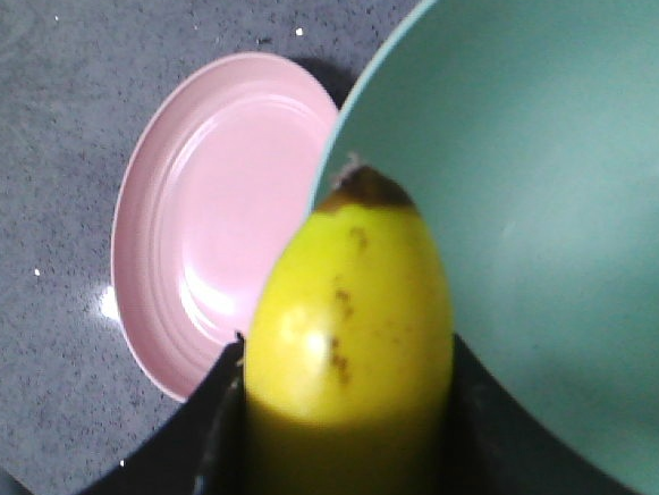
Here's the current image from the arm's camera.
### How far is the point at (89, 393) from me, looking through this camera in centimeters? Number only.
41.5

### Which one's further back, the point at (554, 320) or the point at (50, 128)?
point at (50, 128)

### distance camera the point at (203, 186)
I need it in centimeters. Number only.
37.1

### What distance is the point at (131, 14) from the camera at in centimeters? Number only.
47.1

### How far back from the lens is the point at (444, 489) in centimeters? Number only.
6.7

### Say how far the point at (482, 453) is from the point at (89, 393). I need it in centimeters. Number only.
40.2

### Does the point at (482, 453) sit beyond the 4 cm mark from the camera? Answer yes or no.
Yes

